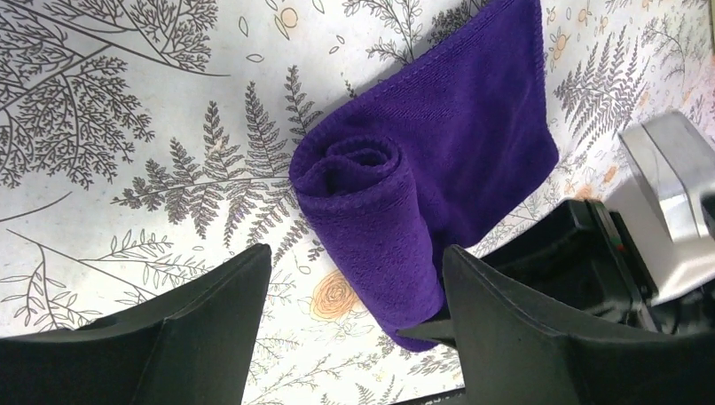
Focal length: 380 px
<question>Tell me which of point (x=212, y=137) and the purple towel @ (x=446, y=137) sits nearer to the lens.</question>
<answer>Point (x=212, y=137).</answer>
